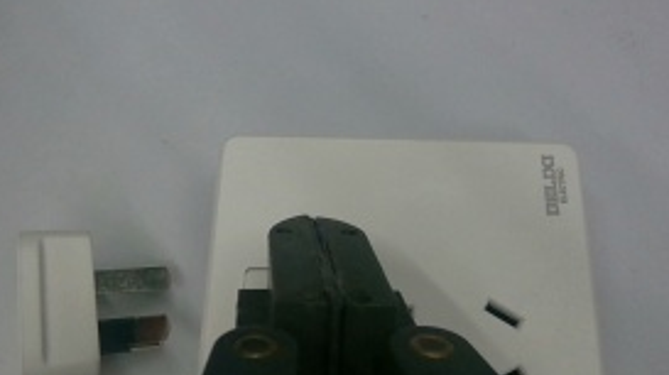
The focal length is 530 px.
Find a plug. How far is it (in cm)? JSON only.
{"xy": [67, 339], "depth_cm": 11.2}
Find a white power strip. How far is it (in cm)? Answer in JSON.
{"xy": [464, 209], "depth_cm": 12.1}
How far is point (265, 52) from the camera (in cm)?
16.6
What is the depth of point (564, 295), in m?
0.114
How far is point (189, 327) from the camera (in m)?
0.143
